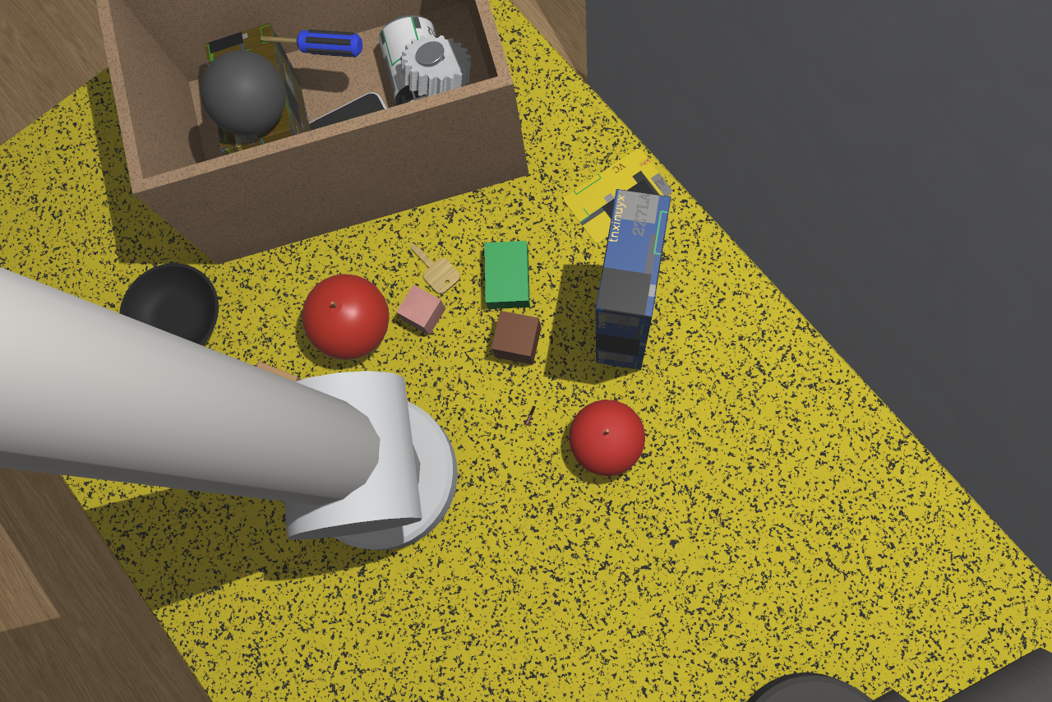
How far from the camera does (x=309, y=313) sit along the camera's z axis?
2.681 feet

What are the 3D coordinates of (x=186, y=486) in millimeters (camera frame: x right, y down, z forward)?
(-174, 69, 496)

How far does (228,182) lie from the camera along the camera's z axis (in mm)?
757

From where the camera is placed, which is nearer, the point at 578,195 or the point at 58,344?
the point at 58,344

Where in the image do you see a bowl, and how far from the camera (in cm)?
(173, 301), 89.0 cm

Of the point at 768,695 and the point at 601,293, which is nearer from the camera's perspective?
the point at 601,293

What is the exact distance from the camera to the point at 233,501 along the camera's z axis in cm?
84.8

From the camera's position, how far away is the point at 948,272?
1.153m

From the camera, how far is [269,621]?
822mm

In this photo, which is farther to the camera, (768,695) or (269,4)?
(269,4)

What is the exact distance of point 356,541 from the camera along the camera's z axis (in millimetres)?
797

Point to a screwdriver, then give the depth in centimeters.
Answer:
[324, 43], 83.5 centimeters

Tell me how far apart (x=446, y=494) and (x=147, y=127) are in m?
0.384

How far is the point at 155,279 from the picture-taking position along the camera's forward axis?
0.884 meters

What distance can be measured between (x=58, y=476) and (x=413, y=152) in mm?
1227

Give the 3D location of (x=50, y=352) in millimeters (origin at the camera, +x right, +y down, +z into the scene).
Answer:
(-175, 0, 357)

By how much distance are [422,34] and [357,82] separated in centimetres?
8.8

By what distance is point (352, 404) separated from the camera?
68.1 centimetres

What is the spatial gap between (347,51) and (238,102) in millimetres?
123
